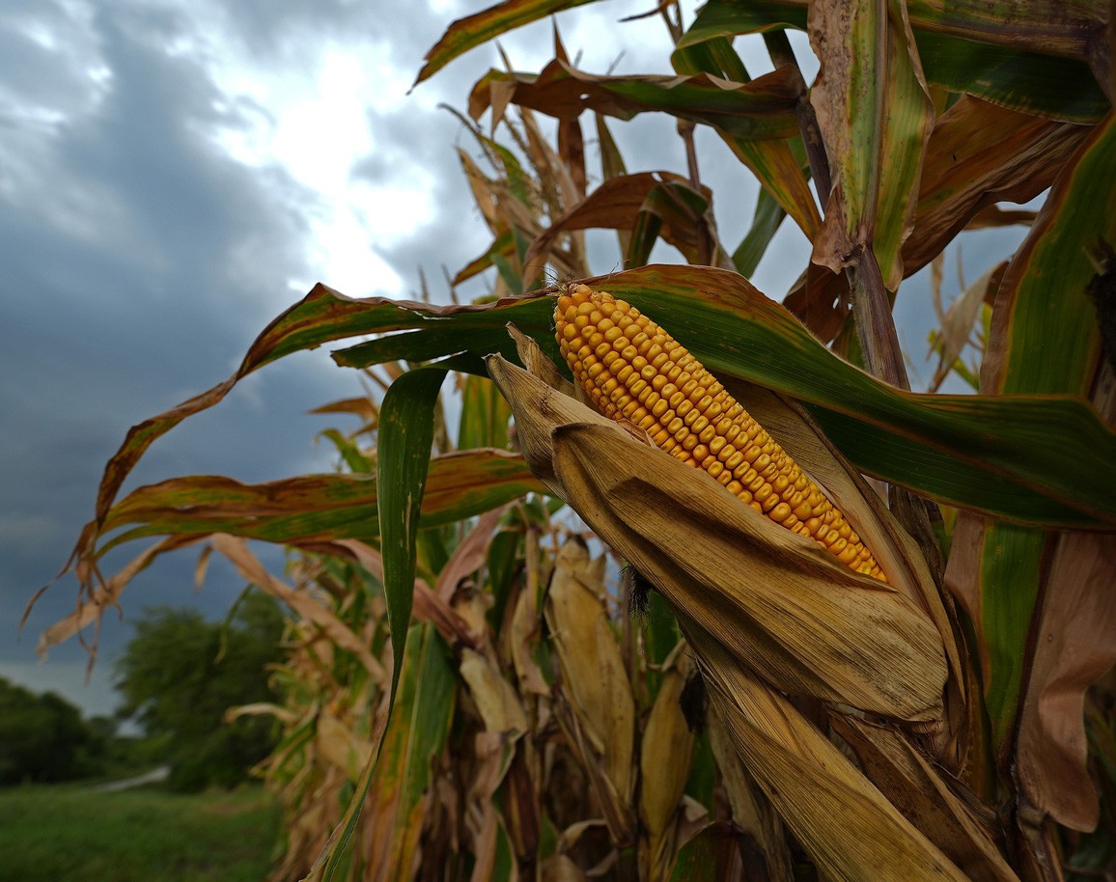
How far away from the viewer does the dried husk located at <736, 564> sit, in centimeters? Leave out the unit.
24
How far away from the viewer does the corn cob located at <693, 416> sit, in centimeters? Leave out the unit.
26
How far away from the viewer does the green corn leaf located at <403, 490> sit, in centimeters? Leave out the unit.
35
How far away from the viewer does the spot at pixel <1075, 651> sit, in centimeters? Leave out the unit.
26
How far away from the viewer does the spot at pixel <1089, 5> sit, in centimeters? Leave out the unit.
29
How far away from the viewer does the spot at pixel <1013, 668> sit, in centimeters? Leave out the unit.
26
